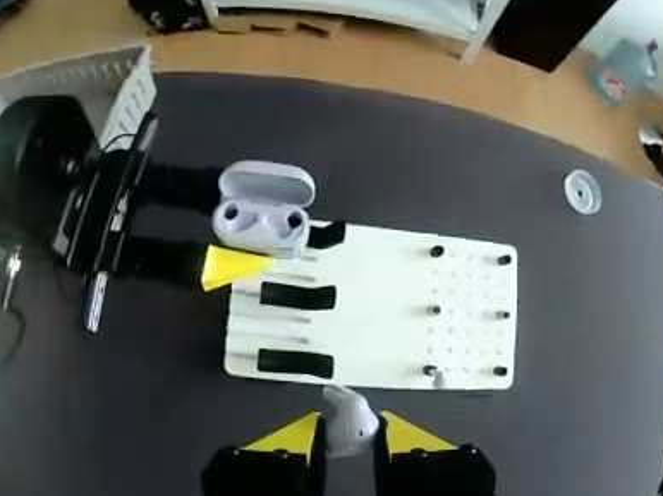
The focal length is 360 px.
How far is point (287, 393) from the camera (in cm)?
33.4
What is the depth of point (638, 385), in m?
0.396
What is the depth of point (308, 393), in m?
0.337
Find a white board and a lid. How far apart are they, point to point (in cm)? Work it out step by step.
White board: at (385, 333), depth ≈ 35.0 cm
Lid: at (273, 182), depth ≈ 17.3 cm
Offset across the image ≈ 11.8 cm
Depth offset = 35.0 − 17.3 = 17.7 cm
Total distance = √(offset across the image² + depth offset²) = √(11.8² + 17.7²) = 21.3 cm
